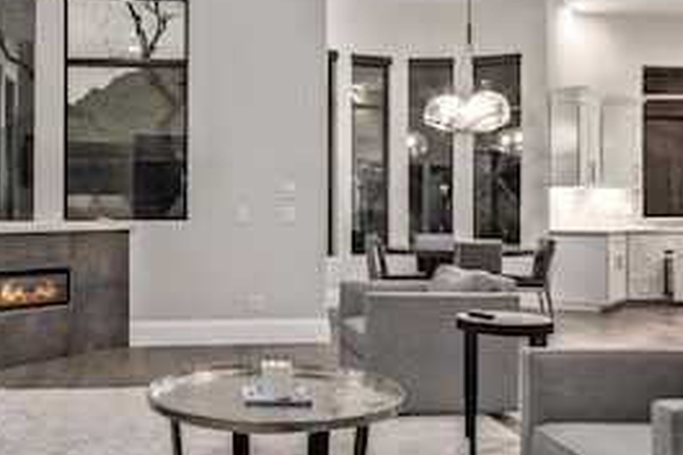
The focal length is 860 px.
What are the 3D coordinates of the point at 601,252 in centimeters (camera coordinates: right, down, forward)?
(278, 27, 979)

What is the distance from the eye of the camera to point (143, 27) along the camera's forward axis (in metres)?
7.09

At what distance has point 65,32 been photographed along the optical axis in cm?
688

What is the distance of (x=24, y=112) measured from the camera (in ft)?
22.5

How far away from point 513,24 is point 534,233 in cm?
243

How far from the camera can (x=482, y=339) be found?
4715mm

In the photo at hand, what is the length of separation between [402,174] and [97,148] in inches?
168

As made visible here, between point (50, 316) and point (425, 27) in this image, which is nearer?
point (50, 316)

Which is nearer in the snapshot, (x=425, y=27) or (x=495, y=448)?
(x=495, y=448)

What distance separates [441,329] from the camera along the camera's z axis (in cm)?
469

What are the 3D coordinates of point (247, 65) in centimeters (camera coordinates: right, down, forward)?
(-81, -136, 717)

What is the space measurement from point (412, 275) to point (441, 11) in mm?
3290

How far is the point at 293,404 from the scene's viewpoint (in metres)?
3.03

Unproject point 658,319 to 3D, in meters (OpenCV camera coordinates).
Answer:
(3.24, 0.95, 9.41)

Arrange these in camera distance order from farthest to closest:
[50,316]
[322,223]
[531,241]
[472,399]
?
[531,241], [322,223], [50,316], [472,399]

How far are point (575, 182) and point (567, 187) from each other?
7.4 inches

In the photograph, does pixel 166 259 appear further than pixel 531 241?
No

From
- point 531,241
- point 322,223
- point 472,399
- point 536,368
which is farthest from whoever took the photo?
point 531,241

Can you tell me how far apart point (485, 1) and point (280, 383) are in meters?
8.08

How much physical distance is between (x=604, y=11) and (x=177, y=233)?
6.41 m

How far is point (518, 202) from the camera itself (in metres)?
10.3

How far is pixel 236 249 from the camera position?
23.6 ft

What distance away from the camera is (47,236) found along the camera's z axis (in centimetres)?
621
